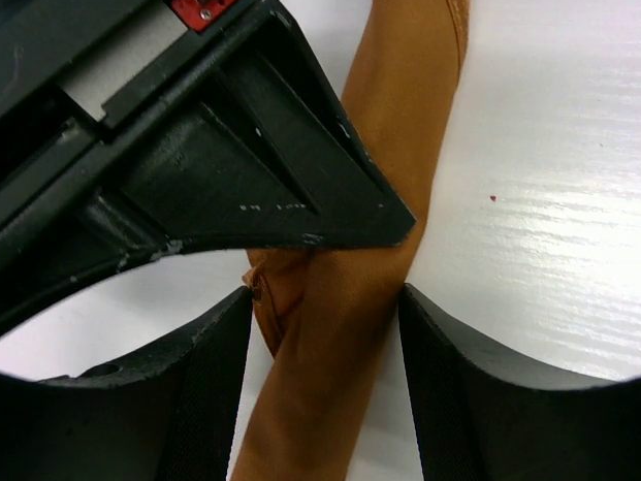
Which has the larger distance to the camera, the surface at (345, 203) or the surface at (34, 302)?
the surface at (345, 203)
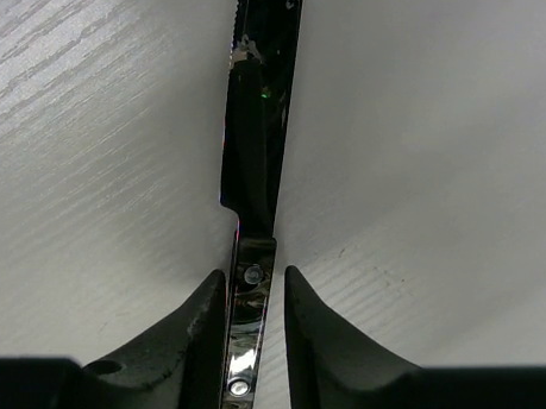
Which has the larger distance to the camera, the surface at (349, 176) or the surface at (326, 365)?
the surface at (349, 176)
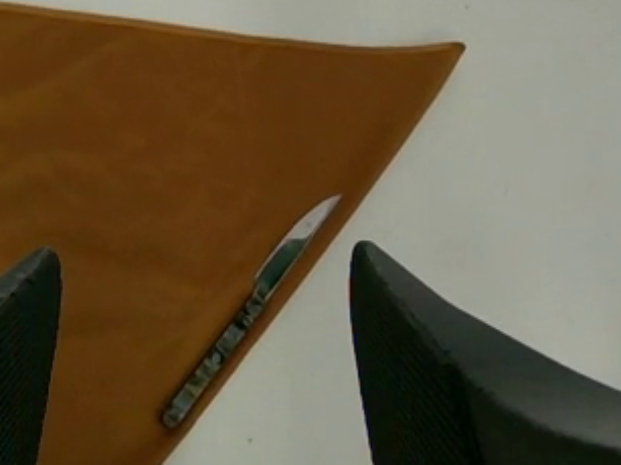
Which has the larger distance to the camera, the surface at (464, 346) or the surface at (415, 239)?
the surface at (415, 239)
